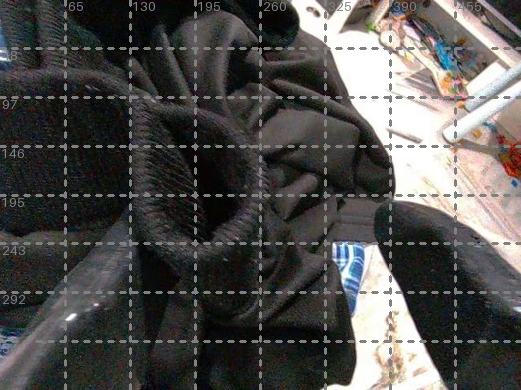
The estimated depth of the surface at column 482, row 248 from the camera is 7 cm.
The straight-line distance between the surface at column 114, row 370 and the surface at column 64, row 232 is 5 cm.
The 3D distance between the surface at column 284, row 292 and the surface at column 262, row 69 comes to 12 cm.
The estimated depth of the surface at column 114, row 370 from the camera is 6 cm.
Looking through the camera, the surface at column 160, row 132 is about 7 cm away.
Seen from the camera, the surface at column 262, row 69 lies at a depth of 18 cm.
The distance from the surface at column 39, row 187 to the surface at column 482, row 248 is 11 cm.
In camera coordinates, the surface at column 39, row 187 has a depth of 9 cm.
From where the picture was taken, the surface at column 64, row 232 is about 10 cm away.
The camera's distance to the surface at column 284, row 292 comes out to 12 cm.
